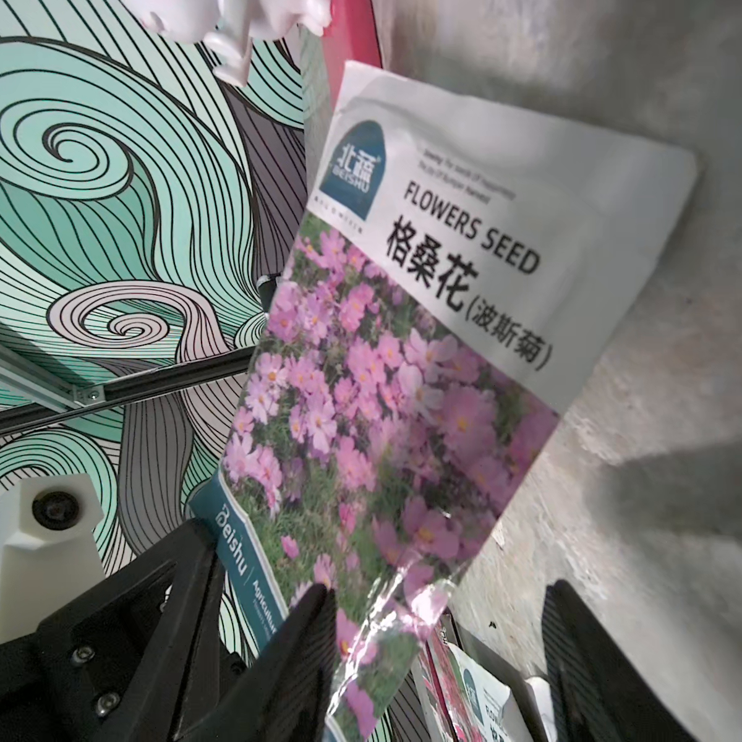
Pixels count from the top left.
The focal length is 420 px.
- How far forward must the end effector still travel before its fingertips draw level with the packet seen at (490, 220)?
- 3 centimetres
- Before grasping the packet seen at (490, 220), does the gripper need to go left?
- No
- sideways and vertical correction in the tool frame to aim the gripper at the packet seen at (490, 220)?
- Right: 1 centimetre / up: 7 centimetres
